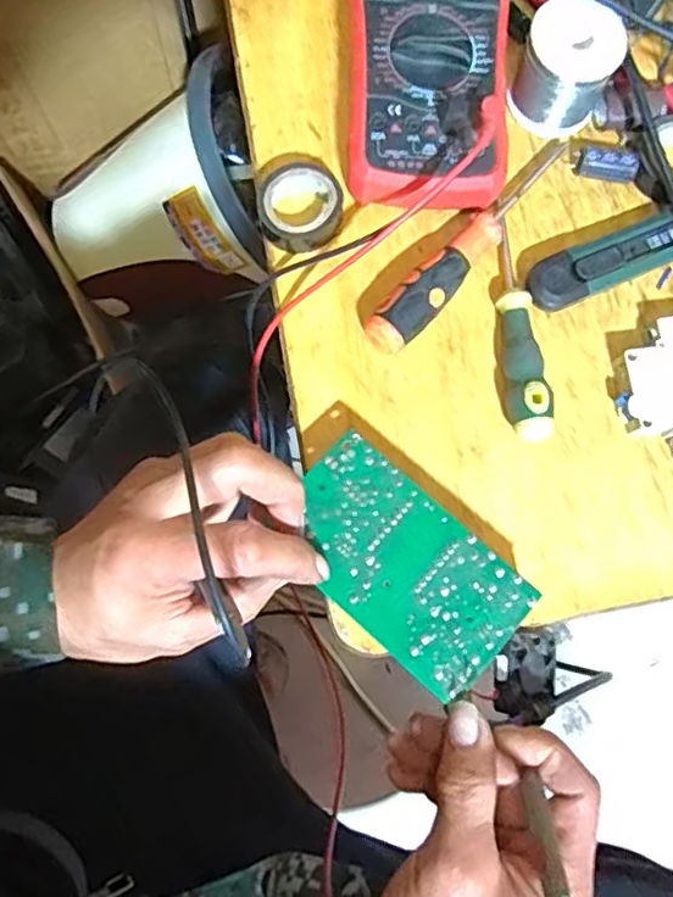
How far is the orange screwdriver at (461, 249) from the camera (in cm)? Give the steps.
Edges: (563, 140), (377, 349)
True span parallel to the image plane ≈ 15.6 cm
Apparent span = √((563 - 377)² + (349 - 140)²) = 280 px
Focal length ≈ 710 px
Depth = focal length · true span / apparent span = 710 · 15.6 / 280 = 39.6 cm
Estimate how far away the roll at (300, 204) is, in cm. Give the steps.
Edges: (298, 154), (298, 253)
True span parallel to the image plane ≈ 5.5 cm
Apparent span = 253 - 154 = 99 px
Depth = focal length · true span / apparent span = 710 · 5.5 / 99 = 39.4 cm
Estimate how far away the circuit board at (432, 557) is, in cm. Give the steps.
Edges: (303, 478), (500, 652)
True span parallel to the image plane ≈ 12.6 cm
Apparent span = √((500 - 303)² + (652 - 478)²) = 263 px
Depth = focal length · true span / apparent span = 710 · 12.6 / 263 = 34.0 cm
